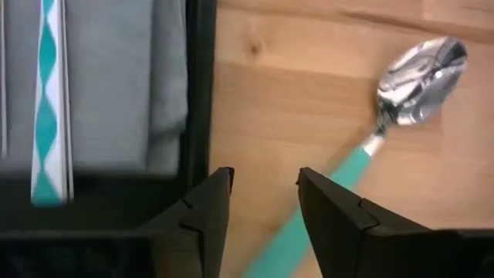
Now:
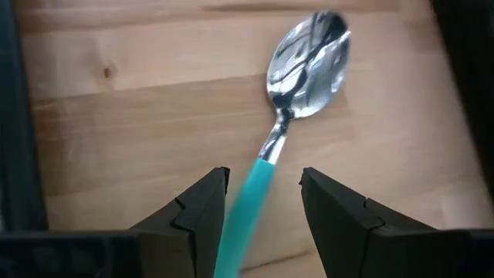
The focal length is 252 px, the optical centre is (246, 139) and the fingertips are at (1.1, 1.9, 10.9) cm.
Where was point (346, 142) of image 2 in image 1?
[430, 155]
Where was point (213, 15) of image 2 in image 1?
[343, 19]
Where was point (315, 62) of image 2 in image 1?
[431, 80]
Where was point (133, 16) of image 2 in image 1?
[282, 7]
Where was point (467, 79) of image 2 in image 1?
out of view
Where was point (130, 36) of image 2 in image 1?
[276, 24]
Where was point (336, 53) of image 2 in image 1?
[453, 76]
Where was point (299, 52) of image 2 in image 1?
[423, 67]
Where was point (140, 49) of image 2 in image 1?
[282, 36]
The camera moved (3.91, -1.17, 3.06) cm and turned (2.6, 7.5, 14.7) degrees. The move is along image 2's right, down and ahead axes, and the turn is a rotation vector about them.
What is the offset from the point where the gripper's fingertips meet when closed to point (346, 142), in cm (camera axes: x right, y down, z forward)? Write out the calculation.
Same point in image 1: (430, 155)
Lens distortion: small
Corrected for the turn = (430, 155) rotated by (-2.6, -7.5, -14.7) degrees = (383, 125)
Disparity in x = 383 - 346 = 37 px
Pixels from centre = 383 - 246 = 137 px
Depth = (focal length * move right - pixels from centre * move ahead) / disparity = (252 * 3.91 - 137 * 3.06) / 37 = (985.32 - 419.22) / 37 = 566.1 / 37 = 15.3 cm
Right of the camera = (x - centre x) * depth / focal length = (346 - 246) * 15.3 / 252 = 6.1 cm
Down from the camera = (y - centre y) * depth / focal length = (142 - 139) * 15.3 / 252 = 0.2 cm
Offset = (right, down, depth) - fingertips = (6.1, 0.2, 15.3) - (1.1, 1.9, 10.9) = (5.0, -1.7, 4.4) cm
Between the fingers? no
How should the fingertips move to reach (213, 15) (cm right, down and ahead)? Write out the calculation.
Same point in image 1: (343, 19)
Lens distortion: small
Corrected for the turn = (343, 19) rotated by (-2.6, -7.5, -14.7) degrees = (276, 21)
Disparity in x = 276 - 213 = 63 px
Pixels from centre = 276 - 246 = 30 px
Depth = (focal length * move right - pixels from centre * move ahead) / disparity = (252 * 3.91 - 30 * 3.06) / 63 = (985.32 - 91.8) / 63 = 893.52 / 63 = 14.2 cm
Right of the camera = (x - centre x) * depth / focal length = (213 - 246) * 14.2 / 252 = -1.9 cm
Down from the camera = (y - centre y) * depth / focal length = (15 - 139) * 14.2 / 252 = -7.0 cm
Offset = (right, down, depth) - fingertips = (-1.9, -7.0, 14.2) - (1.1, 1.9, 10.9) = (-3.0, -8.9, 3.3) cm
Between the fingers? no
